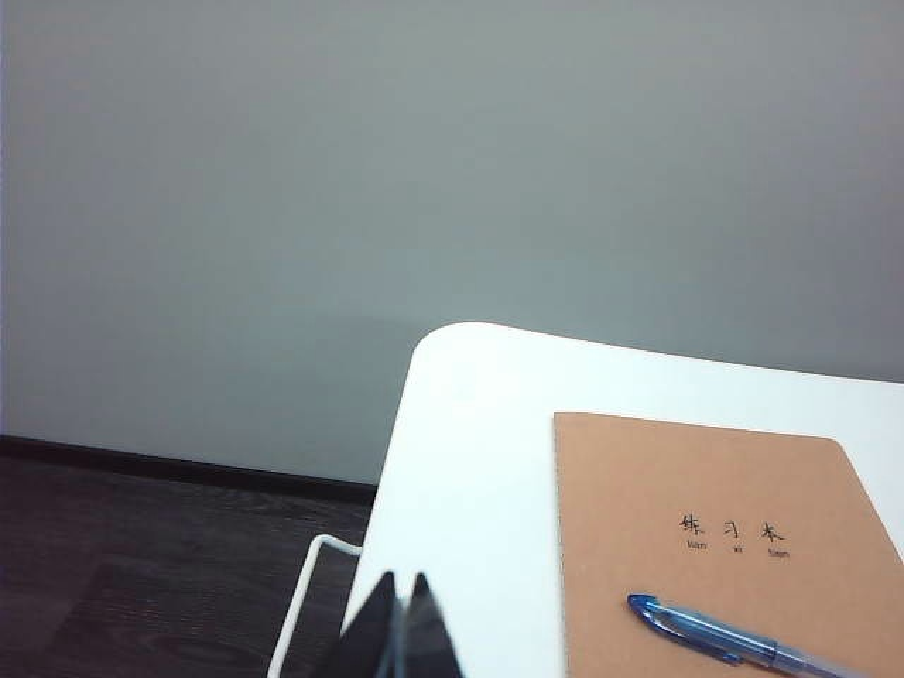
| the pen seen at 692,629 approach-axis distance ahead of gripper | 13.1 cm |
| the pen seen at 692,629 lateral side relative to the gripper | Right |
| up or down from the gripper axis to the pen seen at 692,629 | Down |
